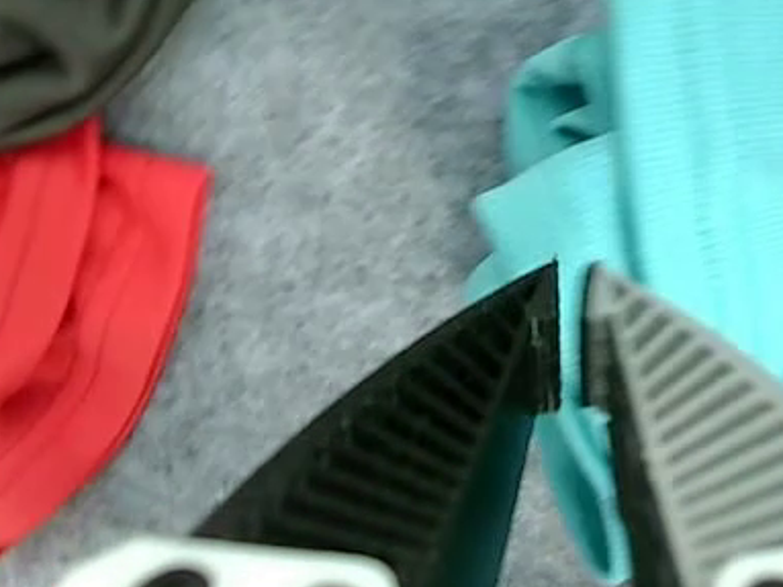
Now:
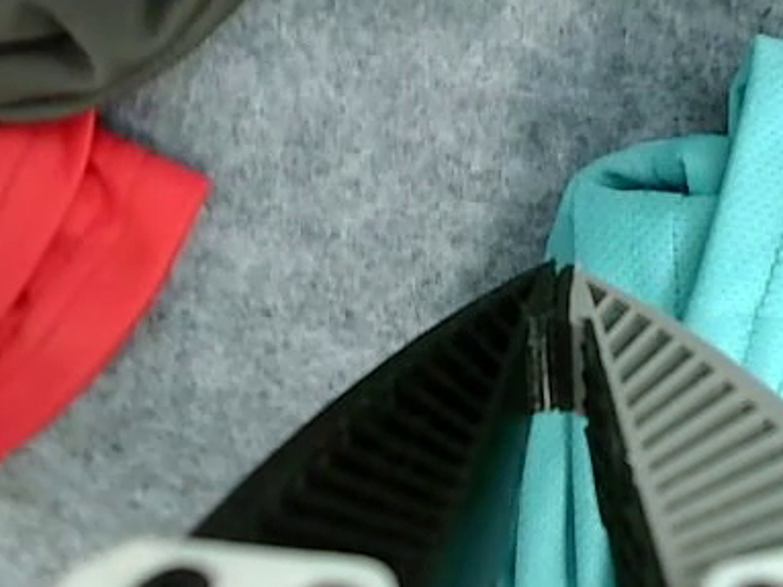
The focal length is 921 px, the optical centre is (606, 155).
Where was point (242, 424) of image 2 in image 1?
[292, 403]
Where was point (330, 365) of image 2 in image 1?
[354, 324]
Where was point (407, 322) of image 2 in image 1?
[412, 263]
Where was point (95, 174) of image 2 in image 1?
[110, 186]
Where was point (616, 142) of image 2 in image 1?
[553, 39]
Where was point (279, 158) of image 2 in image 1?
[264, 134]
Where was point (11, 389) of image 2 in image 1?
[81, 409]
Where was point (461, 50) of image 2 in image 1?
out of view
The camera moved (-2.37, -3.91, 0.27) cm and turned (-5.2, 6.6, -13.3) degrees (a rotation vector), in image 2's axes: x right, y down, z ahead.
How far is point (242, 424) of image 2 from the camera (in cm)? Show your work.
In image 1: (292, 403)
Lens distortion: small
Corrected for the turn = (292, 403) rotated by (5.2, -6.6, 13.3) degrees = (134, 233)
Disparity in y = 233 - 424 = -191 px
Pixels from centre = 233 - 155 = 78 px
Depth = (focal length * move down - pixels from centre * move ahead) / disparity = (921 * (-3.91) - 78 * 0.27) / (-191) = (-3601.11 - 21.06) / (-191) = -3622.17 / (-191) = 19.0 cm
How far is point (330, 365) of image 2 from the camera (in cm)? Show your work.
In image 1: (354, 324)
Lens distortion: small
Corrected for the turn = (354, 324) rotated by (5.2, -6.6, 13.3) degrees = (216, 168)
Disparity in y = 168 - 365 = -197 px
Pixels from centre = 168 - 155 = 13 px
Depth = (focal length * move down - pixels from centre * move ahead) / disparity = (921 * (-3.91) - 13 * 0.27) / (-197) = (-3601.11 - 3.51) / (-197) = -3604.62 / (-197) = 18.3 cm
